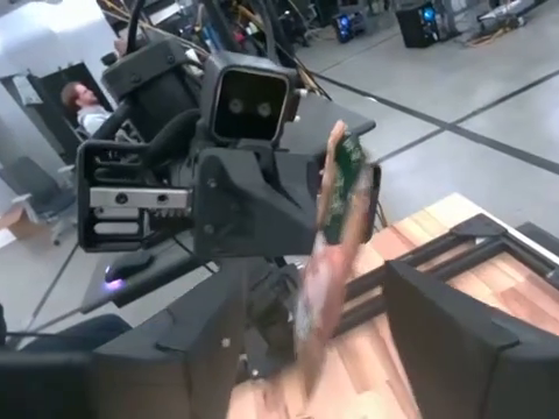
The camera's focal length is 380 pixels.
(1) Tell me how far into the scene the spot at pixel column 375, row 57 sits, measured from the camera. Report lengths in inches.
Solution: 207.5 in
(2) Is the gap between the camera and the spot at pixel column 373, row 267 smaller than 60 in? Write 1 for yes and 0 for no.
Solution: 1
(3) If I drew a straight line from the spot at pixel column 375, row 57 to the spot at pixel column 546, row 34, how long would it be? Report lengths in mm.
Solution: 2213 mm
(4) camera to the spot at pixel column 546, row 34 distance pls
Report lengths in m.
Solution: 3.434 m
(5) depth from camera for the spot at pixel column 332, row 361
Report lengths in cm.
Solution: 54.0 cm
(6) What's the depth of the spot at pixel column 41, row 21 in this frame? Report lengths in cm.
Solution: 478.3 cm
